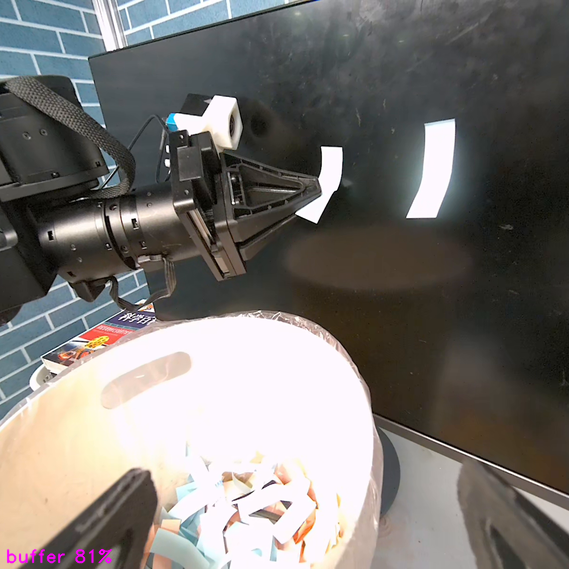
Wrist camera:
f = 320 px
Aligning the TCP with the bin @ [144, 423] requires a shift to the left.
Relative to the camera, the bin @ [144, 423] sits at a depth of 13 inches.
